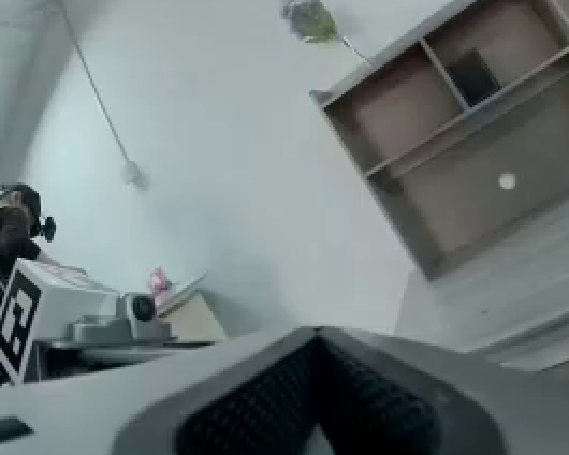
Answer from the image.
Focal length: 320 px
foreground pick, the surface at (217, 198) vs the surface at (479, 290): The surface at (479, 290).
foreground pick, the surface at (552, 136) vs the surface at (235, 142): The surface at (552, 136).
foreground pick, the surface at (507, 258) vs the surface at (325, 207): The surface at (507, 258).
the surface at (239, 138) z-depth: 112.4 cm.
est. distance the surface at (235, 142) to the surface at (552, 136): 100.8 cm.
